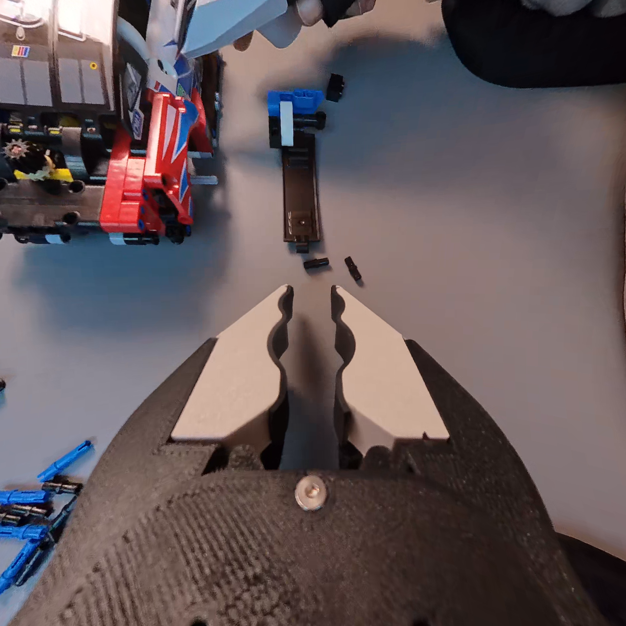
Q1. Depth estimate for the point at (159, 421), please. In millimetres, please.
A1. Approx. 67 millimetres

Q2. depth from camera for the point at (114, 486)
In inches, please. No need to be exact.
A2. Approx. 2 inches

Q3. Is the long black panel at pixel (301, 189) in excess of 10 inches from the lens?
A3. No

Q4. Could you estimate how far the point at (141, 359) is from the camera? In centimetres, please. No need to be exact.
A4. Approx. 15 centimetres

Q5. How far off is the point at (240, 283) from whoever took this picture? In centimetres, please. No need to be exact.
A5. Approx. 17 centimetres

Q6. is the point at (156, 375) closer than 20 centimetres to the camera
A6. Yes

